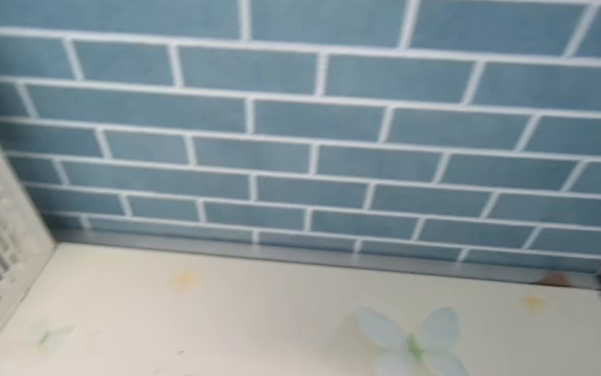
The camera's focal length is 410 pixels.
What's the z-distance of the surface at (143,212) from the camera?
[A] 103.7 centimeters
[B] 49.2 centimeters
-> B
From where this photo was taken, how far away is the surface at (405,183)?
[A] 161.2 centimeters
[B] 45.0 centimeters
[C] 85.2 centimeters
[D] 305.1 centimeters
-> B
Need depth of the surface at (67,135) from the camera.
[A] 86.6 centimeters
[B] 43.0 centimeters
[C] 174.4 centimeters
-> B
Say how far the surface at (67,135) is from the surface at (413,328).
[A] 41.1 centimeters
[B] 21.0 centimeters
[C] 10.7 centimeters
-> A
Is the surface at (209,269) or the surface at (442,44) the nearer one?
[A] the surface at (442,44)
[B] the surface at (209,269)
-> A
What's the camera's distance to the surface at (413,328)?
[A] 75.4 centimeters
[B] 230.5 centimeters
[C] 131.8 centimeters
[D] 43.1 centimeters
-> D
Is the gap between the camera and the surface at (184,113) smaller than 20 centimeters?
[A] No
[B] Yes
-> A
